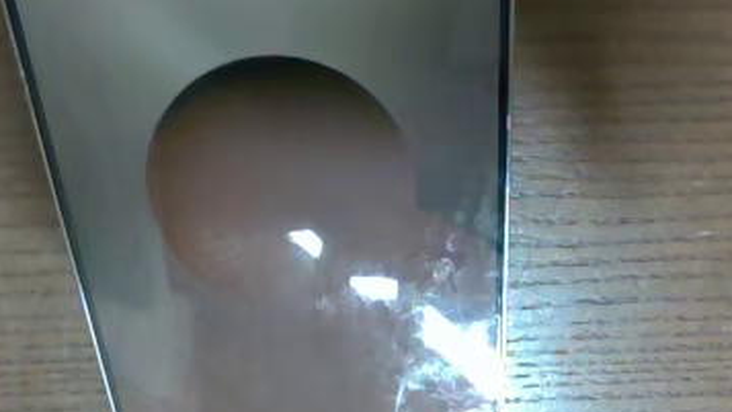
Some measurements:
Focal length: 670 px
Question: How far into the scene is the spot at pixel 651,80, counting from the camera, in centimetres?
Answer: around 11.6 centimetres

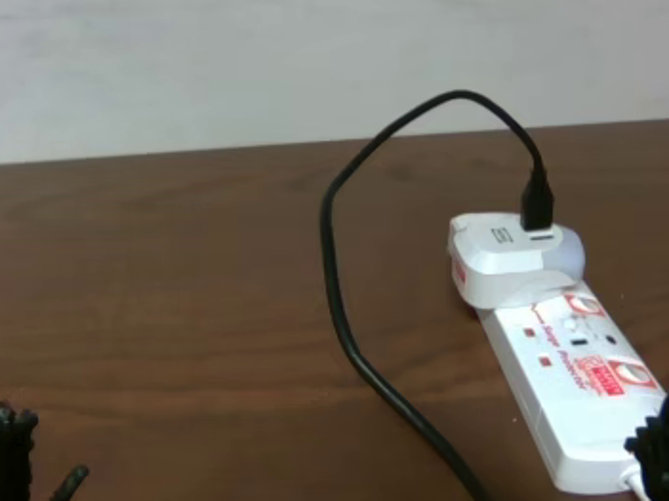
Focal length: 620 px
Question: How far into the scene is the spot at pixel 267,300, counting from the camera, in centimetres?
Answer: around 40.5 centimetres

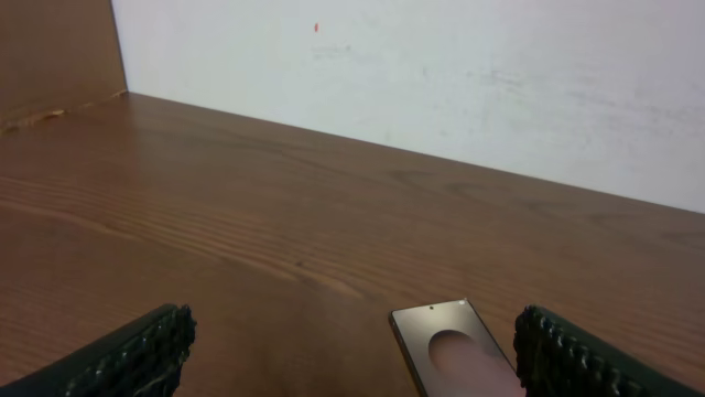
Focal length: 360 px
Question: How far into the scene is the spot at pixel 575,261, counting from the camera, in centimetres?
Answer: around 41.3 centimetres

